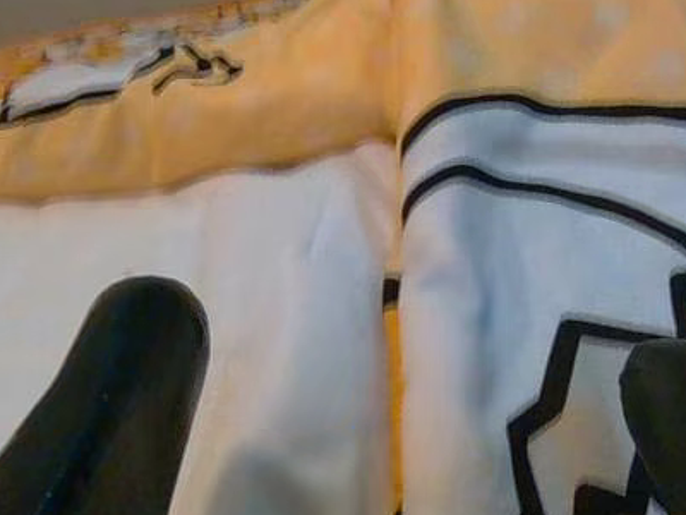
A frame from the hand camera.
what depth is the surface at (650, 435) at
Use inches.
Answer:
3.8
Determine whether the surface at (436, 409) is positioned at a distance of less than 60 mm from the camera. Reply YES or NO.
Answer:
NO
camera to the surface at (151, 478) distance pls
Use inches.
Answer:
3.2
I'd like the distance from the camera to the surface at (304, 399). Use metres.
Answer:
0.151
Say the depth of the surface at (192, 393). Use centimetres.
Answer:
10.0
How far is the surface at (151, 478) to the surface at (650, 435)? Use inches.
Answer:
2.7
